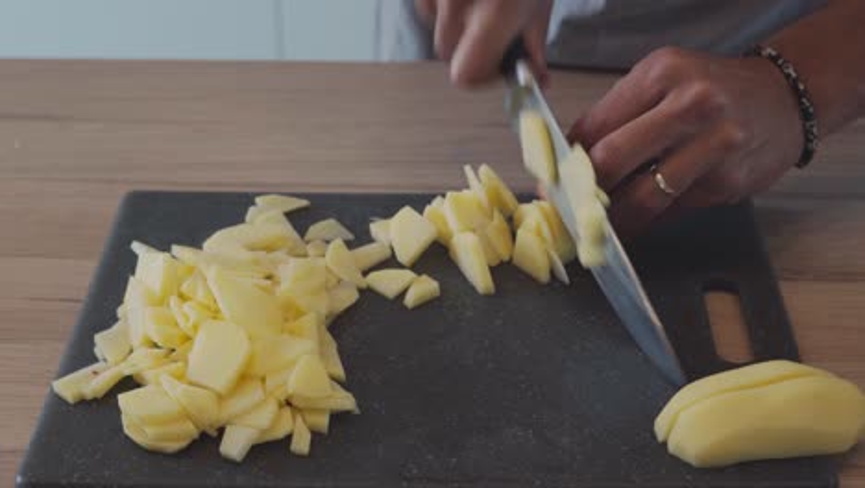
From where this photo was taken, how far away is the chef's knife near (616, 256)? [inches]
35.7 in.

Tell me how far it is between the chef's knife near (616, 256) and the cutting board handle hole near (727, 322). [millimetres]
93 mm.

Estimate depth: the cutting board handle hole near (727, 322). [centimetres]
96.5 cm.

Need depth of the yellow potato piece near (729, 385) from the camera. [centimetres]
86.8 cm.

